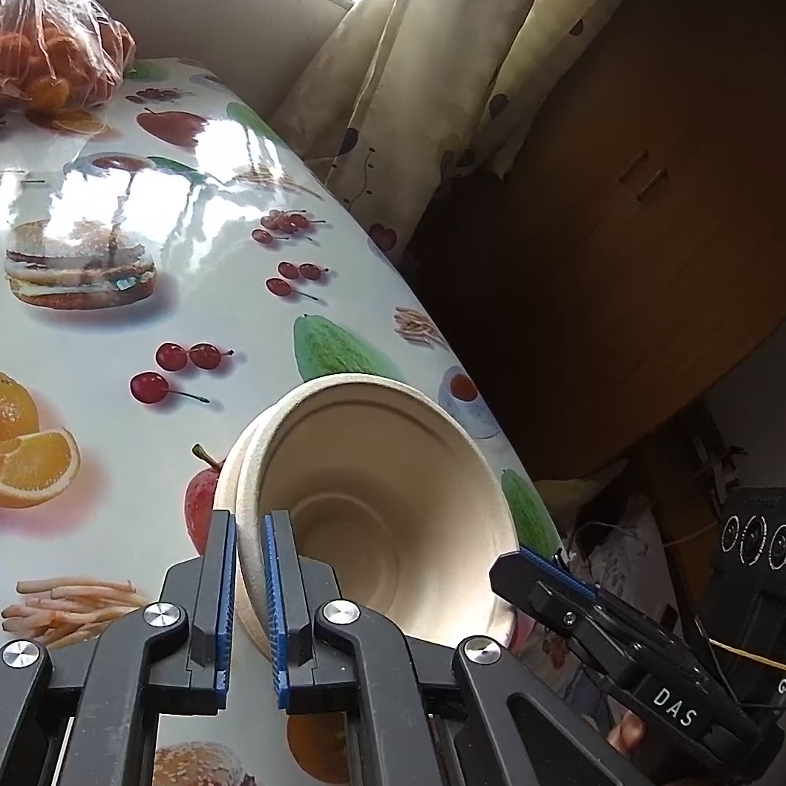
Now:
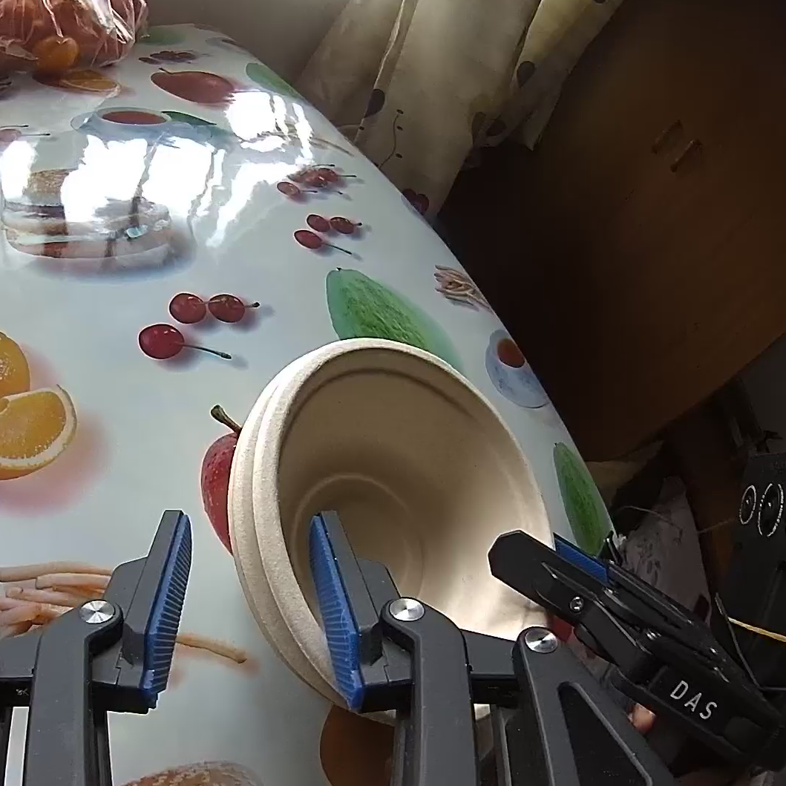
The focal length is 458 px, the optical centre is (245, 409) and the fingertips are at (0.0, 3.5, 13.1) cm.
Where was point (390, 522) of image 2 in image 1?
[366, 536]
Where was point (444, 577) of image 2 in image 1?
[416, 587]
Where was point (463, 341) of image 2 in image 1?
[419, 379]
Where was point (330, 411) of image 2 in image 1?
[312, 440]
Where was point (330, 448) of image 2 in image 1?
[312, 472]
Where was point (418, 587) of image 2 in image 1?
[393, 597]
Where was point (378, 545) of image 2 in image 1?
[355, 558]
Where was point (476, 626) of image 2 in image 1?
[431, 634]
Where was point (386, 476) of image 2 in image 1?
[365, 495]
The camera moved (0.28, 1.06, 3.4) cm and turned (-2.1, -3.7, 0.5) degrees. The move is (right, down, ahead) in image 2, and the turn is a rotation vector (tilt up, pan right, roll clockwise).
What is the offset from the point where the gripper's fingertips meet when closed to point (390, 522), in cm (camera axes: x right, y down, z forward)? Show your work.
Match in image 1: (366, 536)
Lens distortion: too large to triangulate
Estimated depth ≈ 17.7 cm
Right of the camera ≈ 5.9 cm
Down from the camera ≈ 4.6 cm
From the fingertips = (right, down, depth) − fingertips = (5.9, 4.6, 17.7) − (0.0, 3.5, 13.1) = (5.9, 1.1, 4.6) cm
Between the fingers? no
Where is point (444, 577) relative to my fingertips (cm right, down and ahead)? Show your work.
Match in image 1: (416, 587)
Lens distortion: too large to triangulate
Estimated depth ≈ 16.4 cm
Right of the camera ≈ 8.1 cm
Down from the camera ≈ 6.8 cm
From the fingertips = (right, down, depth) − fingertips = (8.1, 6.8, 16.4) − (0.0, 3.5, 13.1) = (8.1, 3.3, 3.3) cm
Between the fingers? no
